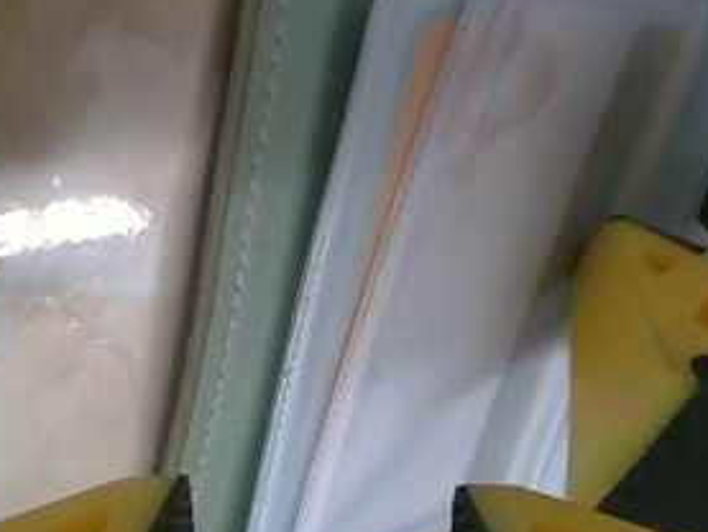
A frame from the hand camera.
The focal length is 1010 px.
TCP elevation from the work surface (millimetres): 35
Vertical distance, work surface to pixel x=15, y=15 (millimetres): 0
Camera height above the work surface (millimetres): 86
